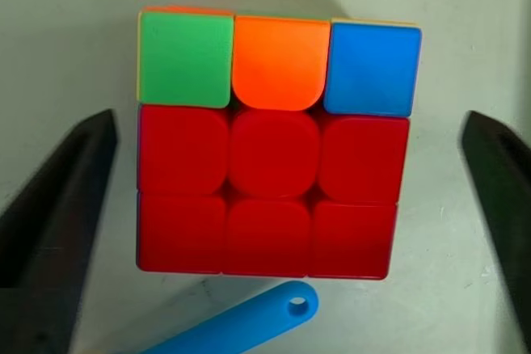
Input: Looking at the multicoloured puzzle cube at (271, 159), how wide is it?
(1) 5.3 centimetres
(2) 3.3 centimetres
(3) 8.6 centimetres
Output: (1)
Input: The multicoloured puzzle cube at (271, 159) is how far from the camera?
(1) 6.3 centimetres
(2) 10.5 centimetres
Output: (2)
